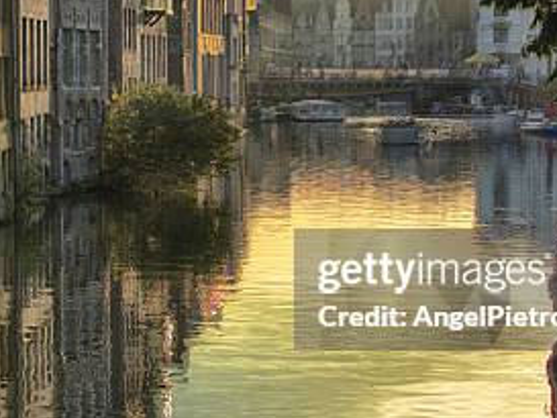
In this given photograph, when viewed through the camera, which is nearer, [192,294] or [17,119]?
[192,294]

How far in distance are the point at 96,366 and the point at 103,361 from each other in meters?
0.48

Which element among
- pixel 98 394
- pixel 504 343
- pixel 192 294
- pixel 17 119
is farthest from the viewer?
pixel 17 119

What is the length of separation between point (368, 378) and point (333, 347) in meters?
3.76

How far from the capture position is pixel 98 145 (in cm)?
7517

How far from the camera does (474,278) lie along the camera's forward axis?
156 feet

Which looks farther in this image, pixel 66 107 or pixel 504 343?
pixel 66 107

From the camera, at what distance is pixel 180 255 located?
51.2 m

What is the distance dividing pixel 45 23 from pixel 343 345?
35859 mm

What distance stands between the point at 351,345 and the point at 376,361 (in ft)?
7.01

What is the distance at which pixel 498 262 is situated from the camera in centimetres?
5033

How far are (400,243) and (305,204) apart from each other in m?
15.5

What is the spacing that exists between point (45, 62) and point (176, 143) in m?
5.33

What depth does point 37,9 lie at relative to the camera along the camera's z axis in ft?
221

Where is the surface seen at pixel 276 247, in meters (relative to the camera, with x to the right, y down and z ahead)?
(-0.06, 1.03, 54.19)

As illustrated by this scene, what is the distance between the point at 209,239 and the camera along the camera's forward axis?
5601 centimetres

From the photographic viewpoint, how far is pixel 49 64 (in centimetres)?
6985

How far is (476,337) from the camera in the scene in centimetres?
3656

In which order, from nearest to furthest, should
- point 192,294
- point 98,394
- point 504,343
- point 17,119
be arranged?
1. point 98,394
2. point 504,343
3. point 192,294
4. point 17,119

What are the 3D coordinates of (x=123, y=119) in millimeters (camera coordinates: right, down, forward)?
(-5409, -3132, 70955)

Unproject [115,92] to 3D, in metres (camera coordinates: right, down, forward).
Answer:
(-6.37, -4.54, 79.39)

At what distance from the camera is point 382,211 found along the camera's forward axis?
6839 centimetres
